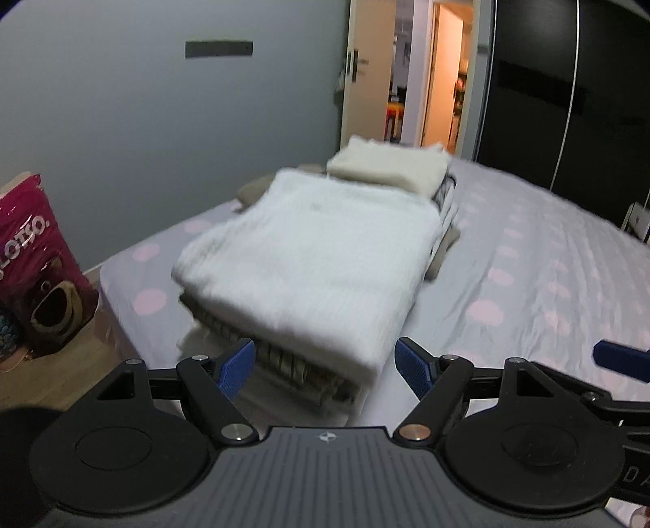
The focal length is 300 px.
Q: Where in the image can you see a cream garment? Write "null" for anything that's not in the picture.
A: 389,166
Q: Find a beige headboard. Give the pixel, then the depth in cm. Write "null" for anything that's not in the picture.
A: null
